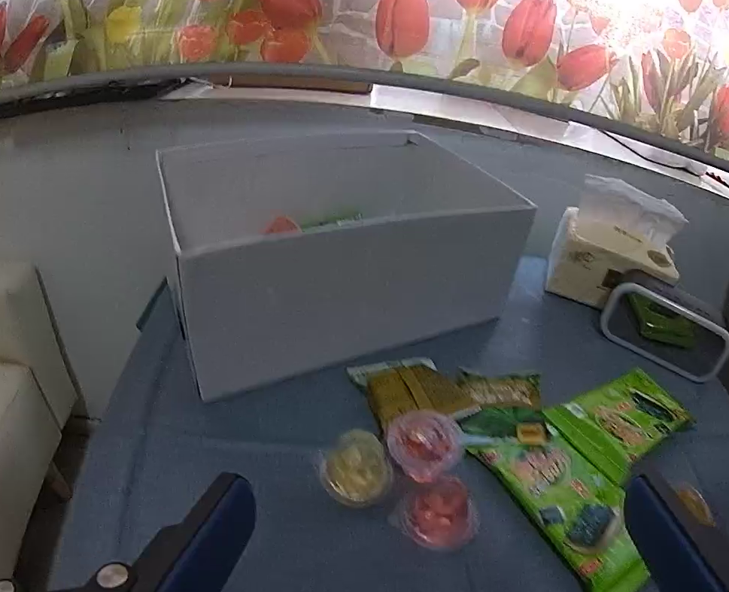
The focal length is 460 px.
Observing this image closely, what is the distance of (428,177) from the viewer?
1.641ft

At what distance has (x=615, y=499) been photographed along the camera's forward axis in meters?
0.26

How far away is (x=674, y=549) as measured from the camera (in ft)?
0.22

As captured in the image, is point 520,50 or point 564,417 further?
point 520,50

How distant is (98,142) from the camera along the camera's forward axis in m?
0.56

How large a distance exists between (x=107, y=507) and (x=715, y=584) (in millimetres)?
302

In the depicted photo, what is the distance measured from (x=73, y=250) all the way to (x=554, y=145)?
0.75m

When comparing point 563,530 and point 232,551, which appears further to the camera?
point 563,530

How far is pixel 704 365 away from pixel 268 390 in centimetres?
41.0

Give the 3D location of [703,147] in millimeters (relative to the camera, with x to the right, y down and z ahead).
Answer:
(473, -234, 512)

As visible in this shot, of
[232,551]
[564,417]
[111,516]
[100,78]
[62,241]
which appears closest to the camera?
[232,551]

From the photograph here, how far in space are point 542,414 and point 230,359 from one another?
22.3 cm

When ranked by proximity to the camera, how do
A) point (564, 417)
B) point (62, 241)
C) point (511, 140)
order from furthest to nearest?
1. point (62, 241)
2. point (511, 140)
3. point (564, 417)

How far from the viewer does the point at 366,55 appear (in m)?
0.47

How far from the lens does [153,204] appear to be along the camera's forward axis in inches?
24.43

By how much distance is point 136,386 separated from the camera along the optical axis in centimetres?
31.9

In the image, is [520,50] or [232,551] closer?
[232,551]

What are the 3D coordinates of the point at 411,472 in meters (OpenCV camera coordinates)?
(0.025, 0.102, 0.255)

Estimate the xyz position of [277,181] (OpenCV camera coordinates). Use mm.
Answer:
(-92, -118, 465)

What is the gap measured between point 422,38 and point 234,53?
0.694 ft

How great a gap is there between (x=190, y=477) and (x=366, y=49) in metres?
0.45

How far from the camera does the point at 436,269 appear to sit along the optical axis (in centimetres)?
35.3

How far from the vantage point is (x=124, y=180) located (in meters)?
0.60
